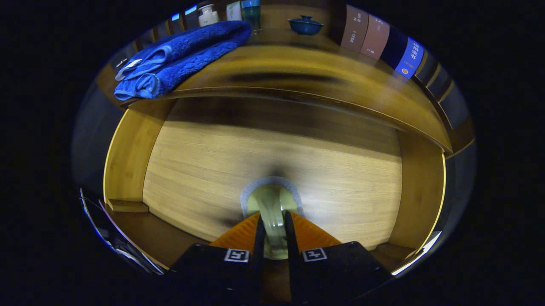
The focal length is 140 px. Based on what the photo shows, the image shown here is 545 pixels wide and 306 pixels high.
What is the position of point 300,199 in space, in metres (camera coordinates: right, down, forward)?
(0.033, 0.063, 0.178)

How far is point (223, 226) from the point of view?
173 mm

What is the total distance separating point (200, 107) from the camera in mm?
223

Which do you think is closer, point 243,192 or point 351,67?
point 351,67

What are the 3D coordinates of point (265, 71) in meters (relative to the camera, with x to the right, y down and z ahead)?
(-0.008, -0.079, 0.089)

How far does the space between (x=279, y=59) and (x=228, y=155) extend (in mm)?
160

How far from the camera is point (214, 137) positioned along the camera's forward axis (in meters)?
0.206

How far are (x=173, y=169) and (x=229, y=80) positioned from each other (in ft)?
0.661

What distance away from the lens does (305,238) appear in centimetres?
8.6

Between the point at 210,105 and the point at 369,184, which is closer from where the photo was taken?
the point at 369,184

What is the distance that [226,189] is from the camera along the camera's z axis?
0.186 m

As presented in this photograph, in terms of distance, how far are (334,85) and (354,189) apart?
6.65 inches

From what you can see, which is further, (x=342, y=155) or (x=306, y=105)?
(x=306, y=105)

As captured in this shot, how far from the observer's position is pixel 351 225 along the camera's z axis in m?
0.167

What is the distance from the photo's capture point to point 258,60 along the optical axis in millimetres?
96

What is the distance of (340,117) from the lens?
0.210 m

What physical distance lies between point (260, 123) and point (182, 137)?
14.6cm

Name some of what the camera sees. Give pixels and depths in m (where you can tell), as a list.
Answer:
- bottle (207,15)
- lidded bowl (305,25)
- countertop (306,72): 0.088 m
- folded towel (183,55)
